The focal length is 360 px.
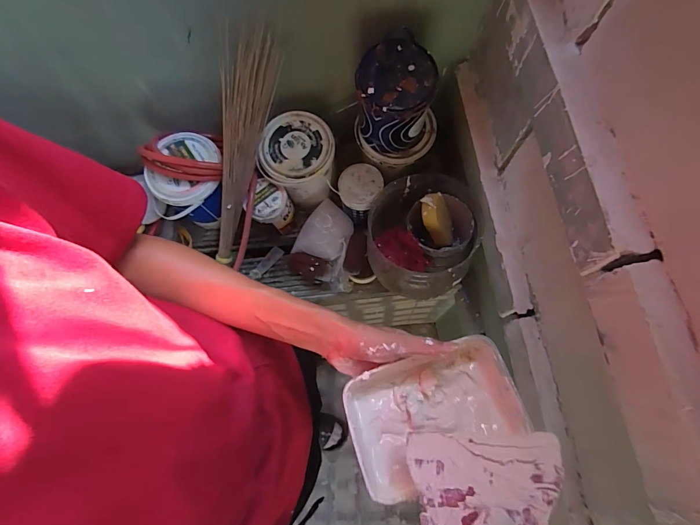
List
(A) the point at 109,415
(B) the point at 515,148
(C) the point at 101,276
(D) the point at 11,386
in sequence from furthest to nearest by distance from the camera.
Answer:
(B) the point at 515,148 > (C) the point at 101,276 > (A) the point at 109,415 > (D) the point at 11,386

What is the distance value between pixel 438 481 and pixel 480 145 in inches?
25.82

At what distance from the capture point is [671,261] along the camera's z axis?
1.228 ft

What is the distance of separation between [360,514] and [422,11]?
4.764 ft

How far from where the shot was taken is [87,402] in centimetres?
20.2

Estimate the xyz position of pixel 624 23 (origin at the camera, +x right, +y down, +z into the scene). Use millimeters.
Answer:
(307, -267, 405)

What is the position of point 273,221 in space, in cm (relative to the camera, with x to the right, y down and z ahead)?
(-18.3, -9.8, 87.0)

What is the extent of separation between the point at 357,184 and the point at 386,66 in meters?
0.26

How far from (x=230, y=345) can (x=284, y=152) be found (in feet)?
1.89

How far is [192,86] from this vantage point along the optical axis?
81.4 centimetres

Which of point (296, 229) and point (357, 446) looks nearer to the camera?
point (357, 446)

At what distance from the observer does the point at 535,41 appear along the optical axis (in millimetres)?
486

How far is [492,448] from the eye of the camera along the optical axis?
304 mm

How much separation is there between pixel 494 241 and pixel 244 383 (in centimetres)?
52.7

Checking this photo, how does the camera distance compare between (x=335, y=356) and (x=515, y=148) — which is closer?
(x=335, y=356)

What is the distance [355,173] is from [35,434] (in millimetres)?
770

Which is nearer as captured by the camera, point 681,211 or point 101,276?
point 101,276

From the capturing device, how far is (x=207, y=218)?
36.75 inches

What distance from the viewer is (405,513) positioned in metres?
1.22

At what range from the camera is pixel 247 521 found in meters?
0.35

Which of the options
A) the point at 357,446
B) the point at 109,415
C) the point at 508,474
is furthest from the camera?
the point at 357,446

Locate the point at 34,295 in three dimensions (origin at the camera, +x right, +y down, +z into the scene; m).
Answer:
(-0.161, 0.017, 0.185)

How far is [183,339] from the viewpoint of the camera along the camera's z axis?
1.087 ft
